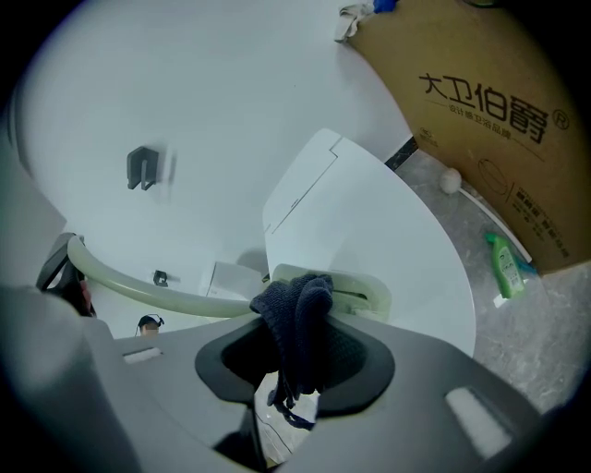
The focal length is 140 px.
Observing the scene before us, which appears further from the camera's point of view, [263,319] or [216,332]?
[263,319]

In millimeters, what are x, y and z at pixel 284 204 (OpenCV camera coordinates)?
(-35, -118, 438)

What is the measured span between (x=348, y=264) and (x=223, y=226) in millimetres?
774

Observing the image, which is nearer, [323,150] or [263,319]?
[263,319]

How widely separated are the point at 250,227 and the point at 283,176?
0.434 metres

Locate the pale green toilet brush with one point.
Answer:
(355, 293)

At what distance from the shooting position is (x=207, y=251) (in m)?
0.925

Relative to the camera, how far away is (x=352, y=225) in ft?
0.738

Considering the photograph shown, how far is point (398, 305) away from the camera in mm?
141

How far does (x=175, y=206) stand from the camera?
0.594m

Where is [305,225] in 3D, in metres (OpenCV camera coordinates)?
(0.023, -0.037, 0.330)

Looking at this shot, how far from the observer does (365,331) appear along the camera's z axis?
64 mm

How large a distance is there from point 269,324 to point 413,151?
3.164ft

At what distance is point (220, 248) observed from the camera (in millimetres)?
930

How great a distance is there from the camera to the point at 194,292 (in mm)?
1467

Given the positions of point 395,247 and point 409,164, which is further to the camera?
point 409,164

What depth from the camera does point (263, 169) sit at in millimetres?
563

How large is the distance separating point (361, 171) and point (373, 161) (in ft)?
0.093
